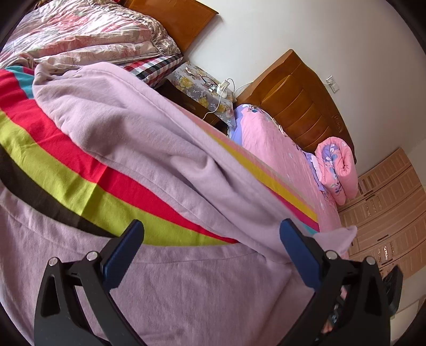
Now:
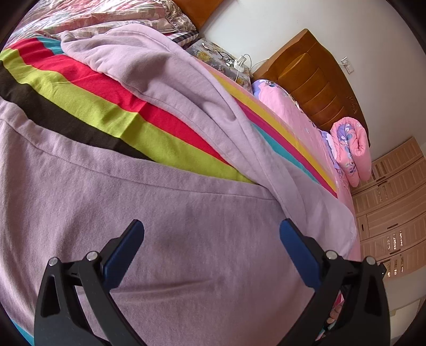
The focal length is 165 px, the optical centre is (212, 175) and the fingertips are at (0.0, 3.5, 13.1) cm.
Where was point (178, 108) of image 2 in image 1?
[138, 171]
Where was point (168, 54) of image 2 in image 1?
[124, 113]
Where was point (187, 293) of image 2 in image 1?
[150, 341]
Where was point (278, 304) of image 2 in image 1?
out of view
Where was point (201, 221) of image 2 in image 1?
[159, 286]
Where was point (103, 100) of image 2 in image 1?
[65, 169]
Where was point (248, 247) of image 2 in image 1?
[206, 304]
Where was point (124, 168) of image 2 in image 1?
[87, 246]
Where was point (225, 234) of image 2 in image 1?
[182, 296]
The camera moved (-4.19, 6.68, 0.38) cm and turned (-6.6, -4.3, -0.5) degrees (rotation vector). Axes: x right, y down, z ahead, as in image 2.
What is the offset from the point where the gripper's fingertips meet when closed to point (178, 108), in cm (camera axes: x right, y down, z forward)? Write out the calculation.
Match in image 1: (138, 171)
Lens distortion: too large to triangulate
Depth ≈ 19.8 cm
Right of the camera ≈ -4.5 cm
Down from the camera ≈ -8.7 cm
Offset = (right, down, depth) - fingertips = (-4.5, -8.7, 19.8) - (0.0, 3.5, 13.1) = (-4.5, -12.2, 6.7) cm
Between the fingers? no
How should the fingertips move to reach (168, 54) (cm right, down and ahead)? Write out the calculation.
Match in image 1: (124, 113)
Lens distortion: too large to triangulate
Depth ≈ 17.0 cm
Right of the camera ≈ -5.8 cm
Down from the camera ≈ -16.1 cm
Offset = (right, down, depth) - fingertips = (-5.8, -16.1, 17.0) - (0.0, 3.5, 13.1) = (-5.8, -19.6, 3.9) cm
Between the fingers? no
